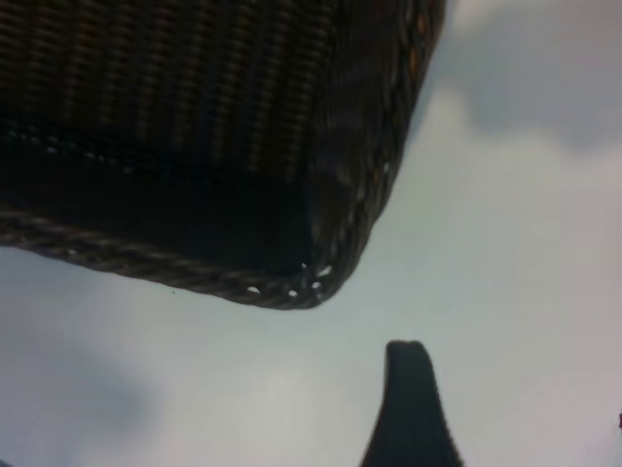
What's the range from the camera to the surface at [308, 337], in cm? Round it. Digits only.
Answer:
32
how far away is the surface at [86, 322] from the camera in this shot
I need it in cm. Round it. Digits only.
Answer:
34
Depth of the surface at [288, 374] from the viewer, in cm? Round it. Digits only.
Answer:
32
